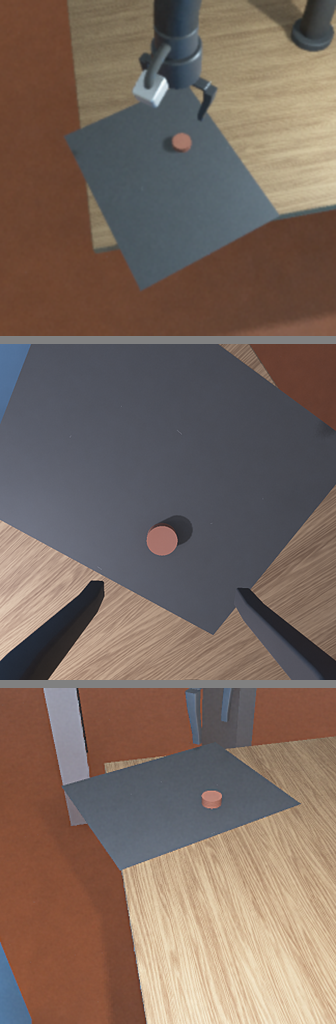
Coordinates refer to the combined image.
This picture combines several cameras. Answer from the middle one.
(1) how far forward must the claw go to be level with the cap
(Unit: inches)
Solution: 4.7 inches
